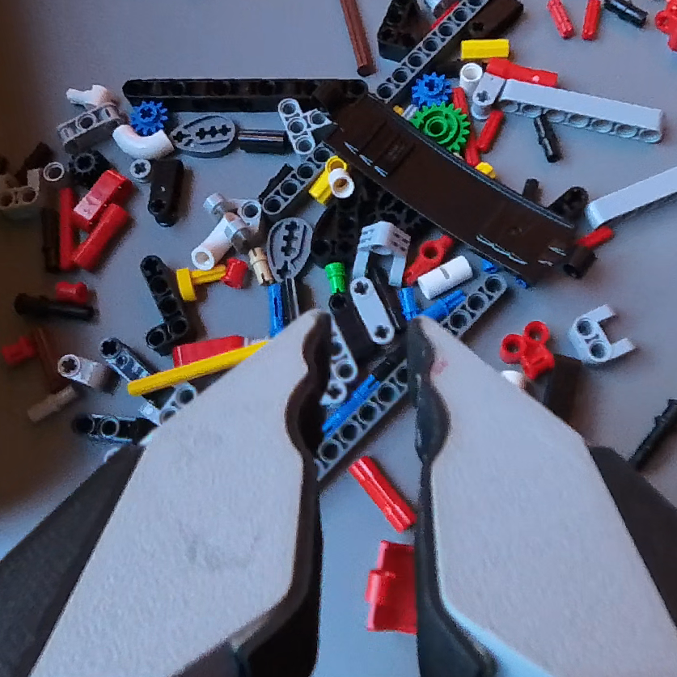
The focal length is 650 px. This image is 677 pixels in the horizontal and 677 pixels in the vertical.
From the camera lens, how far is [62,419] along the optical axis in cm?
21.4

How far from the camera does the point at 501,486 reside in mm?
86

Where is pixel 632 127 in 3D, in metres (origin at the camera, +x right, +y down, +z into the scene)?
(0.100, -0.070, 0.219)

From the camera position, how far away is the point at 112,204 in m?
0.232

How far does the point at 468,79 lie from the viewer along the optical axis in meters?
0.227

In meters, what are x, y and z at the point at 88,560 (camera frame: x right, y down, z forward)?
(-0.029, 0.027, 0.077)

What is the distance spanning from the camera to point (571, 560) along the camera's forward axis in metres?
0.074

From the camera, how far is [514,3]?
0.236 metres

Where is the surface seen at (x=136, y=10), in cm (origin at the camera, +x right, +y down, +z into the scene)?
(-7.6, -12.4, 26.4)

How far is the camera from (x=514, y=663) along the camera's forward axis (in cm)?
6.3

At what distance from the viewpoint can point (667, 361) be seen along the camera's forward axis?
0.196 m

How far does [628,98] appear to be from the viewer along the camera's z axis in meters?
0.227
